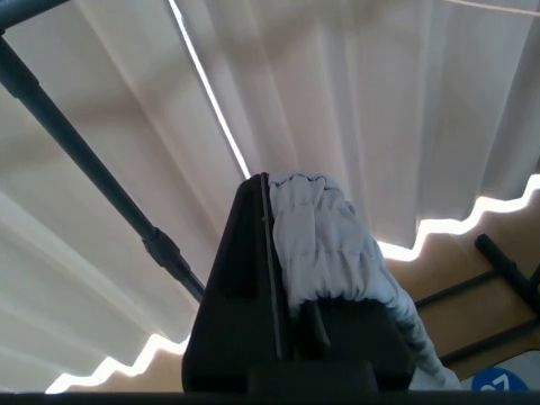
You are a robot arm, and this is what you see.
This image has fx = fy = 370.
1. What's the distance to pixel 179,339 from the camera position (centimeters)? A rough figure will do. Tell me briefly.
The distance from the camera to pixel 179,339 is 118 centimeters.
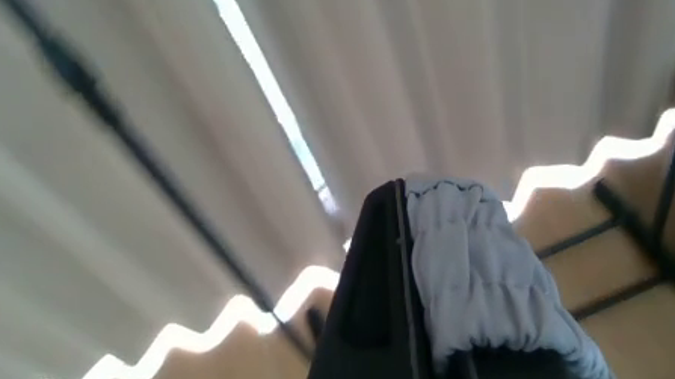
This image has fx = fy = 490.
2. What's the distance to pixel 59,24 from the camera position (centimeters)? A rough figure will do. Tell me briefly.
The distance from the camera to pixel 59,24 is 69 centimeters.
